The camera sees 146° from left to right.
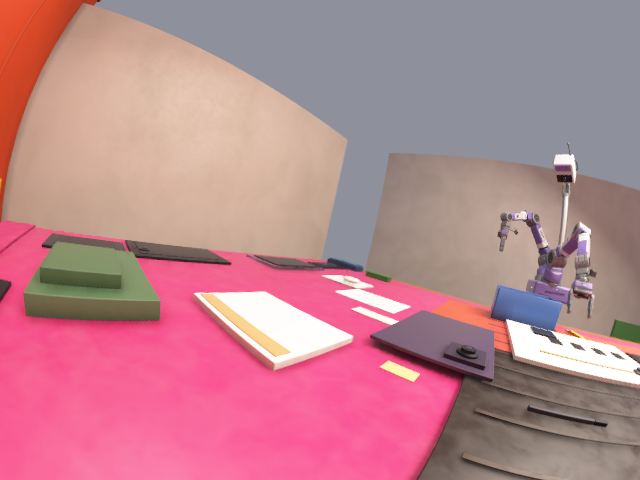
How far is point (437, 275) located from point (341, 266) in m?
1.758

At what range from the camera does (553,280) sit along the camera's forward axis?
1.036 metres

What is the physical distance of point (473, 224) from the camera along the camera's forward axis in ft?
8.185

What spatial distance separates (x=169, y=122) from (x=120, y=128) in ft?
0.884

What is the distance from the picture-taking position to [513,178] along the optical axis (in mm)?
2208

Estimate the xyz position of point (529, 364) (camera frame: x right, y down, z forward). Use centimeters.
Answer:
(45.1, 26.8, 36.2)

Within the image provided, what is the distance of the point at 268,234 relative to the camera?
1.722 meters

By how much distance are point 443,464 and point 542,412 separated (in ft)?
0.677

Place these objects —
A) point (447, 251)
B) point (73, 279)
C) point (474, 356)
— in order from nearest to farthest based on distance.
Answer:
point (73, 279) → point (474, 356) → point (447, 251)

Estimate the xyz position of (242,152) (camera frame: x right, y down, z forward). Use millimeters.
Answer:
(-476, -537, 1433)

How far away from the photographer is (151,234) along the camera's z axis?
1108mm

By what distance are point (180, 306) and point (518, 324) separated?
0.999 metres

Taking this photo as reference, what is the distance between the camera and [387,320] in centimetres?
60.1

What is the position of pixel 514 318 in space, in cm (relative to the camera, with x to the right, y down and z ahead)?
(71.5, 28.9, 70.1)

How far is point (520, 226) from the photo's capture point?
84.07 inches

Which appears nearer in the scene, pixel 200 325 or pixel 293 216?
pixel 200 325

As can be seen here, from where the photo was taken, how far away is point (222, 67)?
1169 mm

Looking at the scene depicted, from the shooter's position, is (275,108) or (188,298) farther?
(275,108)

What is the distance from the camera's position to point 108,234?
925 millimetres

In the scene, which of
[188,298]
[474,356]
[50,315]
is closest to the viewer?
[50,315]

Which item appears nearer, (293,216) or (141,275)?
(141,275)

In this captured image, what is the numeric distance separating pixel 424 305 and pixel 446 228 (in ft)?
7.067

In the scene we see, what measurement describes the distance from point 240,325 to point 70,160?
46.29 inches
